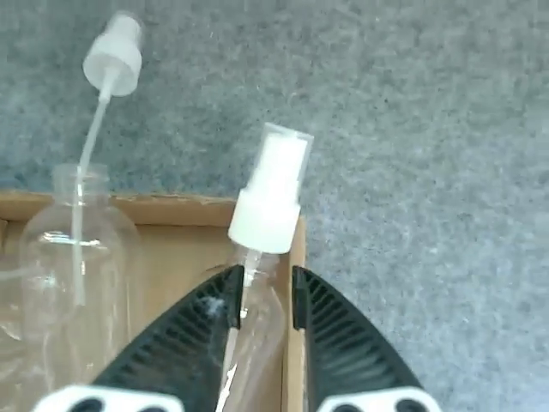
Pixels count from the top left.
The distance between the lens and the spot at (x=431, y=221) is 19.0 cm.
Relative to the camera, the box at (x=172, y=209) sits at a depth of 16.3 cm.
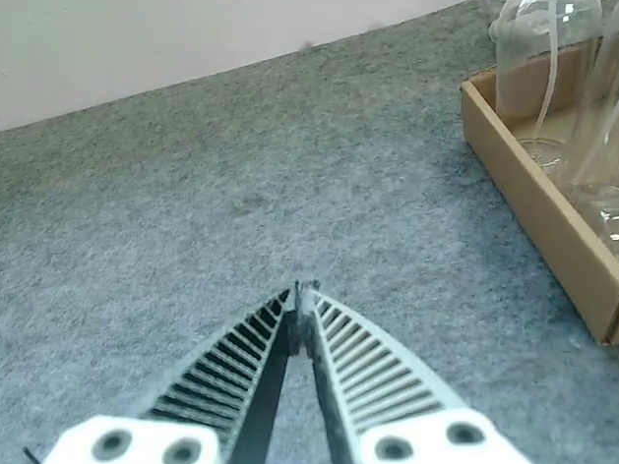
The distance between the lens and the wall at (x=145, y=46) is 42.7 cm.
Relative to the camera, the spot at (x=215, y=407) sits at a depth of 8.5 cm.
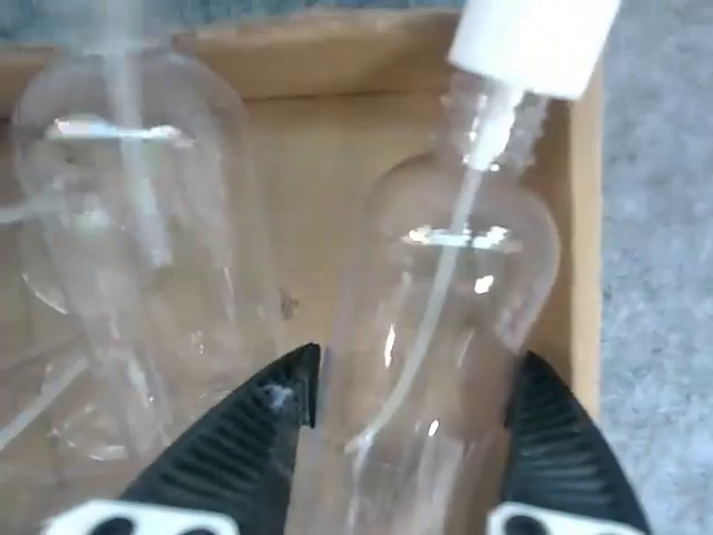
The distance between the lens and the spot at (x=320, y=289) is 14.0 cm.
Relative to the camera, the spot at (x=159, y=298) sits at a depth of 13.8 cm.
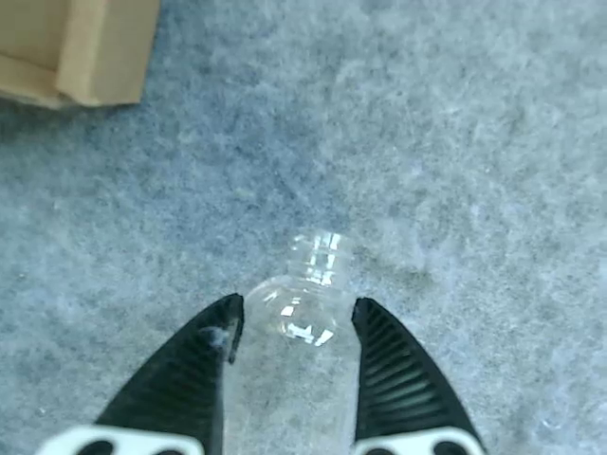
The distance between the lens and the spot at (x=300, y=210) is 13.3 cm.
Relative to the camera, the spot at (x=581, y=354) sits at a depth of 15.4 cm.
